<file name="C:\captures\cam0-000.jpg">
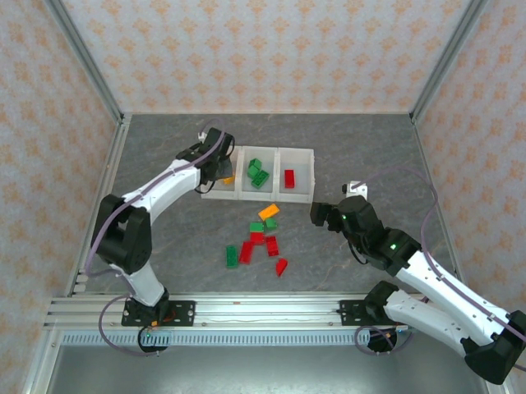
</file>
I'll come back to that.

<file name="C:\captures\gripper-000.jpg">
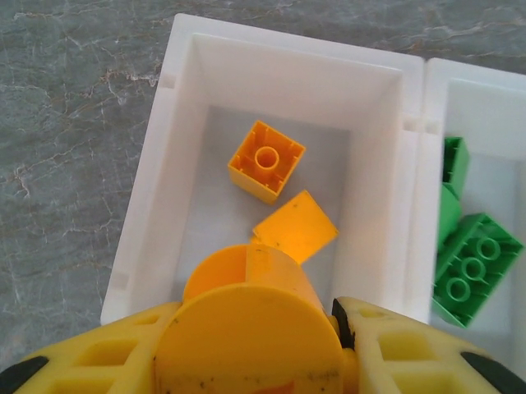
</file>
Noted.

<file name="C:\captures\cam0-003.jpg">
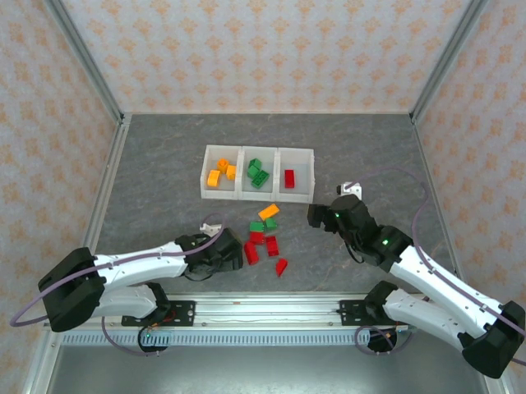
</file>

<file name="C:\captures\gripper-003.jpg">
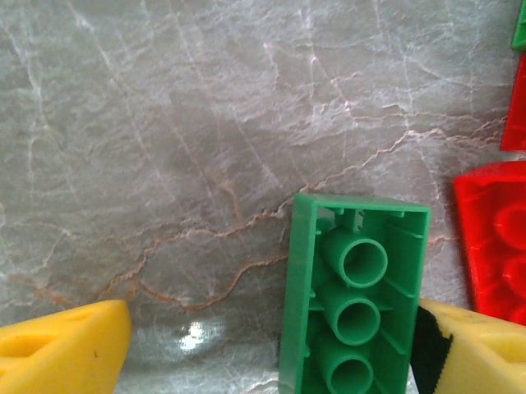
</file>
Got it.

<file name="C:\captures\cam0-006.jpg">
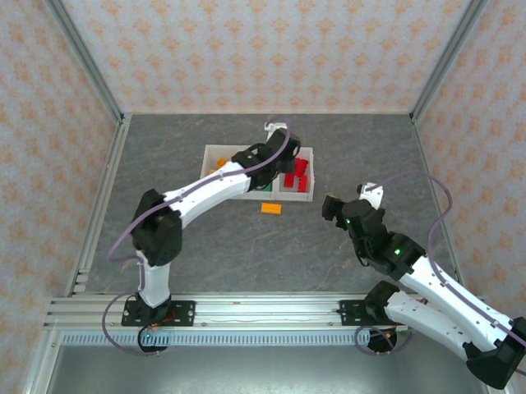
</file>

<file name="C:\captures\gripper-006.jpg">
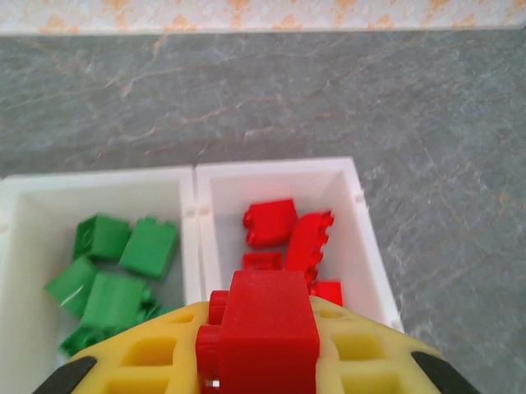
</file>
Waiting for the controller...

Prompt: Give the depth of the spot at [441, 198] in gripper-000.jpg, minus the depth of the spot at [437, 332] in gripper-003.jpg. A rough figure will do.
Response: 4 inches

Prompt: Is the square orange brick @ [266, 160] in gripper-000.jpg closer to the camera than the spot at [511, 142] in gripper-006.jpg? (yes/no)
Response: yes

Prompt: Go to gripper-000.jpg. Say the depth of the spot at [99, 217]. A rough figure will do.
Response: ~8 inches

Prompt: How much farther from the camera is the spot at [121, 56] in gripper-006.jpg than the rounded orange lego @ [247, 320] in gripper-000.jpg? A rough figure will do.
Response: 12 inches

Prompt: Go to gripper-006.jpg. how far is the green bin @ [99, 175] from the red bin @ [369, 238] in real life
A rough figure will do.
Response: ~7 inches

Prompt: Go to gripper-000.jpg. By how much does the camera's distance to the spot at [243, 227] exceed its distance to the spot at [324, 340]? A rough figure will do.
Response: ~6 inches

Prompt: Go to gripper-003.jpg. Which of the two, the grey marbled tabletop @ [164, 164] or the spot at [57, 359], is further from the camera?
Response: the grey marbled tabletop @ [164, 164]

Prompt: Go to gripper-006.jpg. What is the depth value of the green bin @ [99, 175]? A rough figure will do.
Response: ~8 inches

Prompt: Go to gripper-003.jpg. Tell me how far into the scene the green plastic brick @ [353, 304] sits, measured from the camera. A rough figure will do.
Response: ~4 inches

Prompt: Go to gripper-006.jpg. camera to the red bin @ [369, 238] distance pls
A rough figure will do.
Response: ~9 inches

